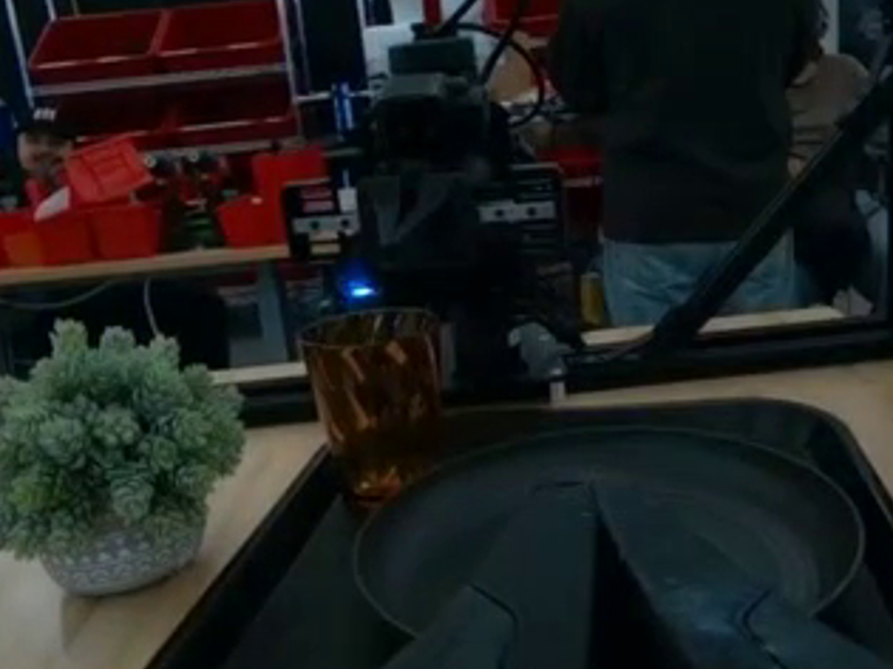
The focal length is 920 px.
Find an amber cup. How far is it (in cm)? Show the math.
Position in the image: (372, 350)
Edges: (318, 411), (440, 405)
Size in the image = sqrt((440 - 318)**2 + (411 - 405)**2) = 122 px
Real size ~ 7.7 cm
Depth = focal length * real size / size in the image = 920 * 7.7 / 122 = 58.1 cm
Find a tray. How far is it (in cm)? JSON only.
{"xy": [282, 633], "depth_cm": 45.3}
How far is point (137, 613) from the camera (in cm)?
48.3
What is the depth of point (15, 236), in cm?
208.4
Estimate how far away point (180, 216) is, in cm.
213.5
